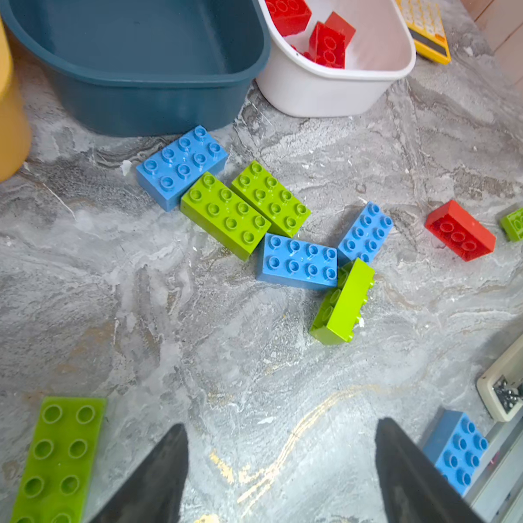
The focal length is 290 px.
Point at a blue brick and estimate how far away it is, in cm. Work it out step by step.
Position in the image: (193, 155)
Endpoints: (148, 193), (215, 140)
Span in pixels = √((215 − 148)² + (193 − 140)²) = 85 px
Physical span ≈ 6.4 cm
Depth = focal length × physical span / span in pixels = 290 × 6.4 / 85 = 21.8 cm
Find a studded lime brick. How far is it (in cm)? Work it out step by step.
Position in the image: (257, 186)
Endpoints: (239, 175), (298, 229)
Span in pixels = √((298 − 239)² + (229 − 175)²) = 80 px
Physical span ≈ 6.3 cm
Depth = focal length × physical span / span in pixels = 290 × 6.3 / 80 = 22.8 cm
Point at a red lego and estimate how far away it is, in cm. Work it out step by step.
Position in the image: (452, 224)
Endpoints: (435, 210), (486, 254)
Span in pixels = √((486 − 435)² + (254 − 210)²) = 67 px
Physical span ≈ 7.0 cm
Depth = focal length × physical span / span in pixels = 290 × 7.0 / 67 = 30.3 cm
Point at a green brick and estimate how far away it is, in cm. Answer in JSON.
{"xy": [51, 500], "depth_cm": 15.2}
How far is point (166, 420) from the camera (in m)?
0.190
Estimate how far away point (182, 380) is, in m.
0.199
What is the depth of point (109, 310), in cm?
19.6
